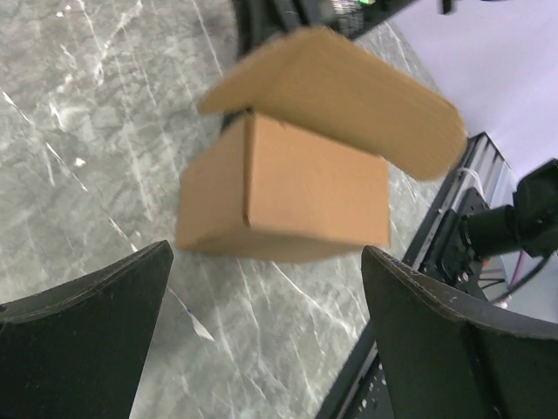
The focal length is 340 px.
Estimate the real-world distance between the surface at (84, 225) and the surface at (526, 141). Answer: 73.2cm.
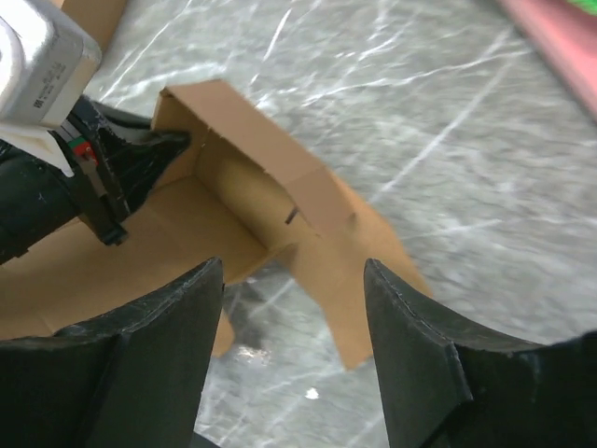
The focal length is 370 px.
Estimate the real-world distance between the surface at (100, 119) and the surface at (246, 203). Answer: 15.0cm.
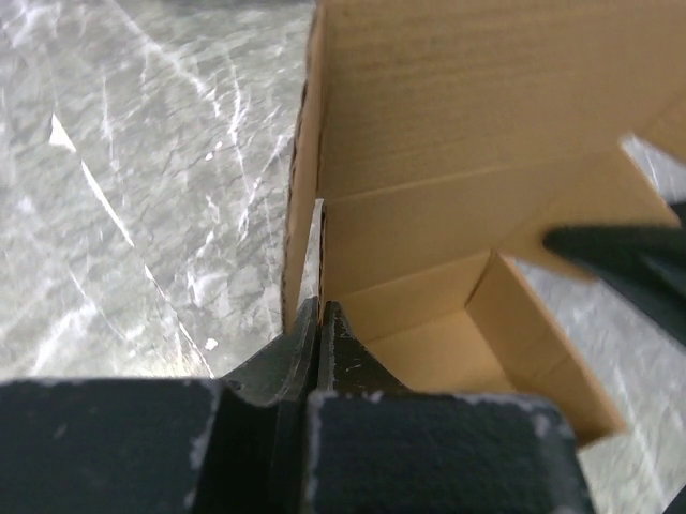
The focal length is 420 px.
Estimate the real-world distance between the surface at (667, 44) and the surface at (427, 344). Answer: 18.8cm.
